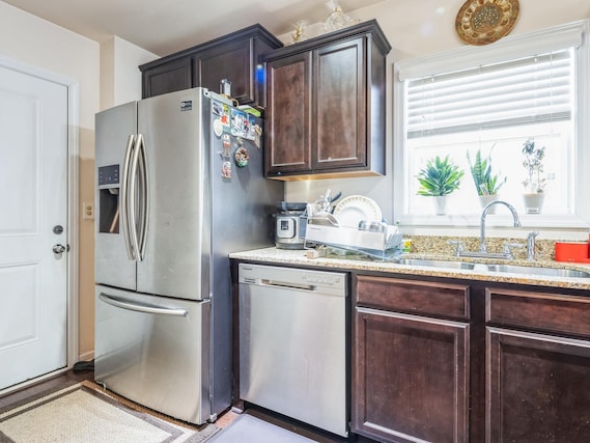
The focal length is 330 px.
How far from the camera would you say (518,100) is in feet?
6.28

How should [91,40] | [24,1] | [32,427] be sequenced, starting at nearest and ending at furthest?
[32,427], [24,1], [91,40]

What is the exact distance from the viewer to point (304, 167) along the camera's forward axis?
2.13 m

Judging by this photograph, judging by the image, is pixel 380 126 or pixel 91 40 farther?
pixel 91 40

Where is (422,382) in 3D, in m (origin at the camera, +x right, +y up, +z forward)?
(0.55, -0.69, 1.43)

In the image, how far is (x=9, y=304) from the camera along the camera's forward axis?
7.07ft

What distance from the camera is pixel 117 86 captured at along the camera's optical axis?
101 inches

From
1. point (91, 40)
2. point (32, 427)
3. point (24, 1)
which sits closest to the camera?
point (32, 427)

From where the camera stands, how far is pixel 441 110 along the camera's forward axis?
2115 millimetres

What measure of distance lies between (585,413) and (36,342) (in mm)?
3024

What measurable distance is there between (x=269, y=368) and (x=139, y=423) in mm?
766

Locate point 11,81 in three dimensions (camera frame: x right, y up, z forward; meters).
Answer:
(-1.85, 0.91, 2.14)

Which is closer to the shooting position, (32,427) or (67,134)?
(32,427)

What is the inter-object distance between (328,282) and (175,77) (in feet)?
6.67

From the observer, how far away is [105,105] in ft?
8.54

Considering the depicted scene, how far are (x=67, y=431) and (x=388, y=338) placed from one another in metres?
1.71

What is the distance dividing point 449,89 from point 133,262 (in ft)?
7.23

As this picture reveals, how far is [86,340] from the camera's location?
2.54 meters

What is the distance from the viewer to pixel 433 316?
4.61ft

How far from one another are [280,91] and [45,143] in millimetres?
1690

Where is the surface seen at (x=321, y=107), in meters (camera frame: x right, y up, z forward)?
(0.17, 0.71, 2.05)

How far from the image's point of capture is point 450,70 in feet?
6.66

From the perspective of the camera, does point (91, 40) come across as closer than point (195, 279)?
No
